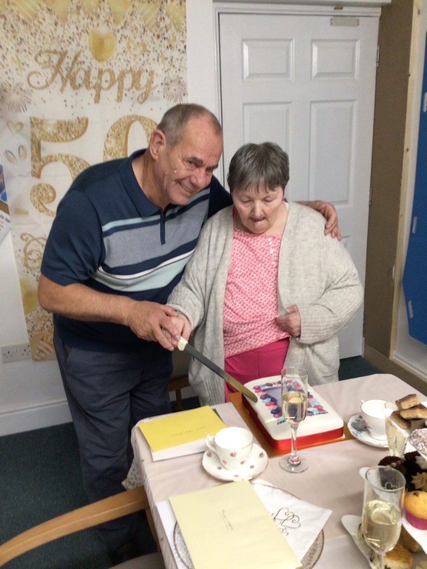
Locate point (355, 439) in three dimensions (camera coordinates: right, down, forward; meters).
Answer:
(0.34, 0.37, 1.12)

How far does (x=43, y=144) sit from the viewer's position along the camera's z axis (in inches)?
88.9

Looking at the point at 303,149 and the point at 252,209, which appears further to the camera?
the point at 303,149

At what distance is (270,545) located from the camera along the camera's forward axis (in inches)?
31.7

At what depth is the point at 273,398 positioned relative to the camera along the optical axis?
1.22m

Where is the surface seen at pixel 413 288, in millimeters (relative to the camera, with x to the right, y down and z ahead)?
(1141, 24, 2664)

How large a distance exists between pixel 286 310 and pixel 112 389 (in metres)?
0.67

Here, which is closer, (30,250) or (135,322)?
(135,322)

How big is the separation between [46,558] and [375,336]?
2288 millimetres

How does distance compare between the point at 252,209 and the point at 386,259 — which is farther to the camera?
the point at 386,259

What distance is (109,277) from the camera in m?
1.50

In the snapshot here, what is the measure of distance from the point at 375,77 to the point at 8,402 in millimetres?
2844

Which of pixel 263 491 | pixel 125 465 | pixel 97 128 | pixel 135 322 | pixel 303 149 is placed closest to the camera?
pixel 263 491

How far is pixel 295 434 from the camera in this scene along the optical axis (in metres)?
1.02

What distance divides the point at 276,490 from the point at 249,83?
224 centimetres

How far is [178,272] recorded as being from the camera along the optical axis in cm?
163

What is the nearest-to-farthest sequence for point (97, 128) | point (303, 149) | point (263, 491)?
point (263, 491) < point (97, 128) < point (303, 149)

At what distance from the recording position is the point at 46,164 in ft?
7.52

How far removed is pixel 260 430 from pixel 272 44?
2.20 meters

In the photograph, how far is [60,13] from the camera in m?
2.12

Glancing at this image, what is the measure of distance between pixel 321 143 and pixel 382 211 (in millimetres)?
565

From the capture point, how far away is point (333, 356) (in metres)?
1.62

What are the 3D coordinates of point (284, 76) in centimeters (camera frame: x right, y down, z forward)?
(40, -118, 264)
